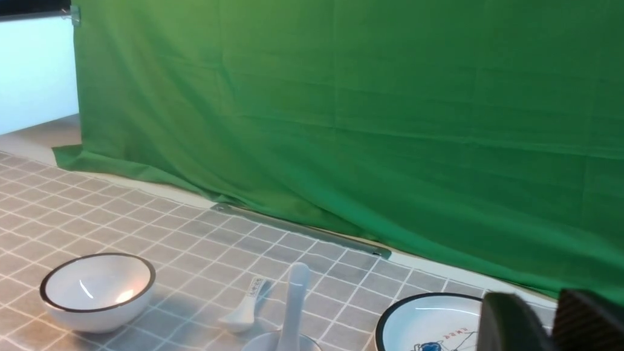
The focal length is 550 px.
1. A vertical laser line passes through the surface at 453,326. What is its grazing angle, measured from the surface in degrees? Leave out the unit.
85
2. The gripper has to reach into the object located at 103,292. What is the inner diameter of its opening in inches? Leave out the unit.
4.1
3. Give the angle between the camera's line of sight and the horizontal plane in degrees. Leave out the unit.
23
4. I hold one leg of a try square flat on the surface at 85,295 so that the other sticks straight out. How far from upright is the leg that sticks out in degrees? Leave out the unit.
23
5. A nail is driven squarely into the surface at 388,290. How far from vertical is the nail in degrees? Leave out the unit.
0
